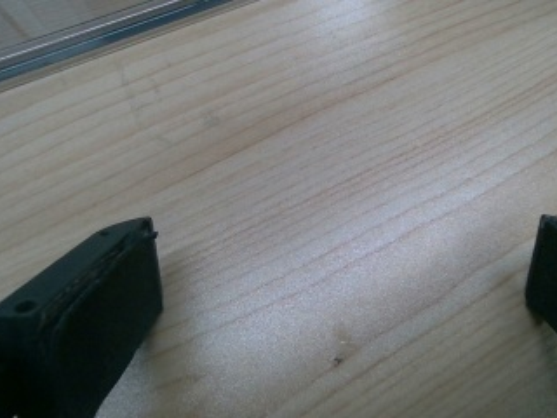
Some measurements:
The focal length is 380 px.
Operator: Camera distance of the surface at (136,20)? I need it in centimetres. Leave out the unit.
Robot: 15
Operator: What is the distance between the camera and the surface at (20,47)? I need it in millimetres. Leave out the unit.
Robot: 142
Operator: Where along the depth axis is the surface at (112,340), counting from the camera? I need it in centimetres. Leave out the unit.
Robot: 7
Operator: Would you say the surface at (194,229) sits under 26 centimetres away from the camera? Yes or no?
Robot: yes
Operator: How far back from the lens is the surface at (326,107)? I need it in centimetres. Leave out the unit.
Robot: 12
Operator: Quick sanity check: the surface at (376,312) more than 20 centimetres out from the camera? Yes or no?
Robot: no
